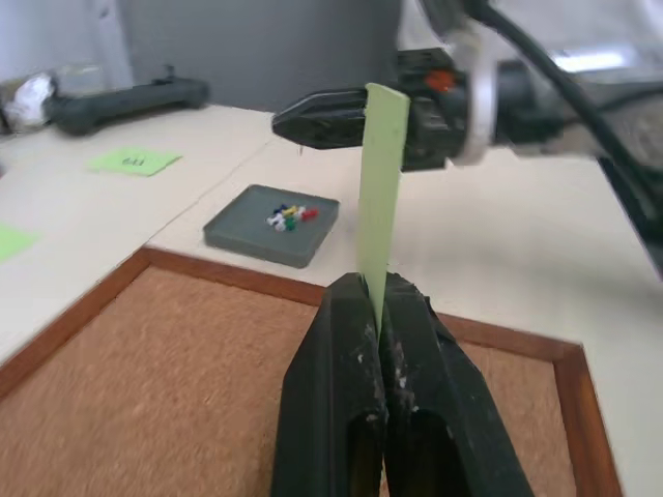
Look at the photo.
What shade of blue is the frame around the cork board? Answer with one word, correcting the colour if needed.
Brown

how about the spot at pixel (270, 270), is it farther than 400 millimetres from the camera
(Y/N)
N.

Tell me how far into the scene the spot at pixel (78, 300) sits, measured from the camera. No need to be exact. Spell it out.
Two hundred fifty-three millimetres.

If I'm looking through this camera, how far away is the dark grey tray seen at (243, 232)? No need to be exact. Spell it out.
Three hundred thirty-six millimetres.

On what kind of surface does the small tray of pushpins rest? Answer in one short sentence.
It rests on a pale, light-coloured tabletop.

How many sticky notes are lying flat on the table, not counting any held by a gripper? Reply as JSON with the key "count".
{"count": 2}

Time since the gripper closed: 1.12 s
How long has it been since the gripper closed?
1.12 seconds

